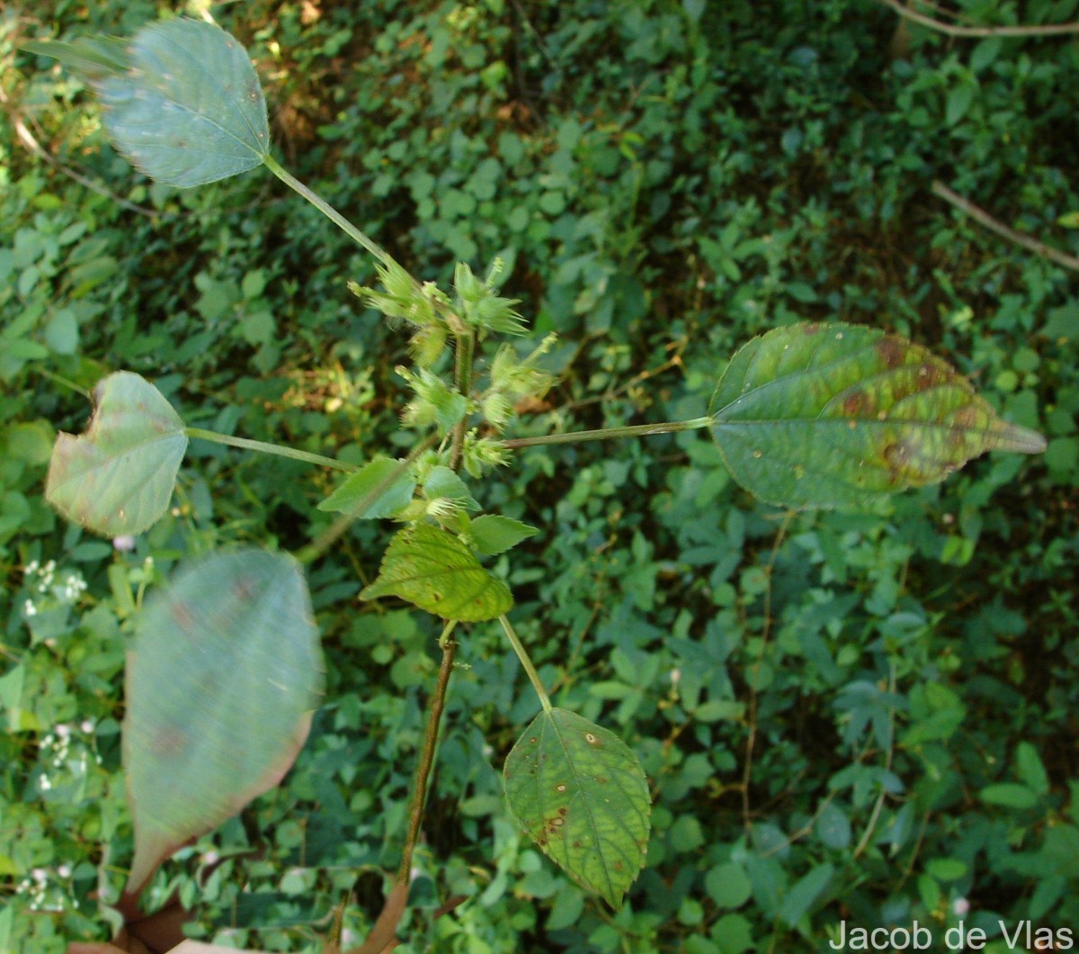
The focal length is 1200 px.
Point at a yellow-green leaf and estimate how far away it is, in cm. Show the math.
Location: (849, 418)
Edges: (710, 409), (1043, 441)
Size in the image = sqrt((1043 - 710)**2 + (441 - 409)**2) = 335 px
True size ~ 8.6 cm
Depth = focal length * true size / size in the image = 1200 * 8.6 / 335 = 30.8 cm
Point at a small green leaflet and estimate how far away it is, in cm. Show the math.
Location: (217, 696)
Edges: (136, 887), (265, 553)
Size in the image = sqrt((265 - 136)**2 + (887 - 553)**2) = 358 px
True size ~ 7.2 cm
Depth = focal length * true size / size in the image = 1200 * 7.2 / 358 = 24.1 cm
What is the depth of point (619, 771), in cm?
33.5
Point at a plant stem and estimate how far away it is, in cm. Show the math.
Location: (427, 756)
Edges: (401, 884), (451, 623)
Size in the image = sqrt((451 - 401)**2 + (884 - 623)**2) = 266 px
True size ~ 6.7 cm
Depth = focal length * true size / size in the image = 1200 * 6.7 / 266 = 30.2 cm
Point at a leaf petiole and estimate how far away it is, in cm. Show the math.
Location: (610, 433)
Edges: (503, 444), (711, 422)
Size in the image = sqrt((711 - 503)**2 + (444 - 422)**2) = 209 px
True size ~ 5.6 cm
Depth = focal length * true size / size in the image = 1200 * 5.6 / 209 = 32.2 cm
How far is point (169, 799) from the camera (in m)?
0.228
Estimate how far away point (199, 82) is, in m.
0.352
